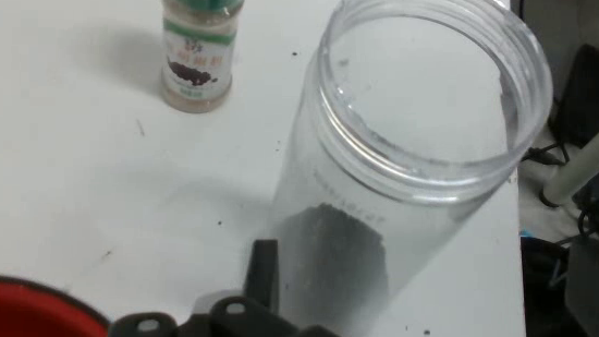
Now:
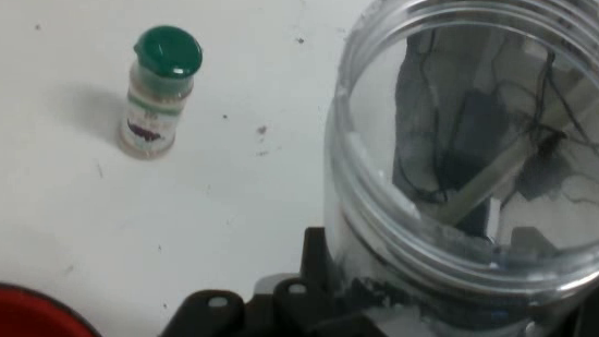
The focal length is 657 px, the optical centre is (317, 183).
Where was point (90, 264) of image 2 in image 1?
[133, 248]
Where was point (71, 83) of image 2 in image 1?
[100, 25]
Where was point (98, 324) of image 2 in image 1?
hidden
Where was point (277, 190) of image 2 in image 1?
hidden
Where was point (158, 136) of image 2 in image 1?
[208, 77]
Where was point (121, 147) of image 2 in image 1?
[166, 99]
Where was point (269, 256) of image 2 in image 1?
hidden
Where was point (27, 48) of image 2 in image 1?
out of view
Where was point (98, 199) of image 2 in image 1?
[139, 164]
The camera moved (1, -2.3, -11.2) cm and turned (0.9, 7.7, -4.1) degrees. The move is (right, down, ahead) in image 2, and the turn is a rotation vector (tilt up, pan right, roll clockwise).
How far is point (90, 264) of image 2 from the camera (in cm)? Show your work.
Match in image 1: (133, 248)
Lens distortion: small
Without the rotation = (133, 248) rotated by (-0.9, -7.7, 4.1) degrees = (28, 245)
Disparity in x = 28 - 90 = -62 px
Pixels from centre = 28 - 317 = -289 px
Depth = (focal length * move right - pixels from centre * move ahead) / disparity = (657 * 1 - (-289) * (-11.2)) / (-62) = (657 - 3236.8) / (-62) = -2579.8 / (-62) = 41.6 cm
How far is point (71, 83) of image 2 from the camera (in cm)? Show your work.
Match in image 1: (100, 25)
Lens distortion: small
Without the rotation = (100, 25) rotated by (-0.9, -7.7, 4.1) degrees = (10, 8)
Disparity in y = 8 - 83 = -75 px
Pixels from centre = 8 - 183 = -175 px
Depth = (focal length * move down - pixels from centre * move ahead) / disparity = (657 * (-2.3) - (-175) * (-11.2)) / (-75) = (-1511.1 - 1960) / (-75) = -3471.1 / (-75) = 46.3 cm
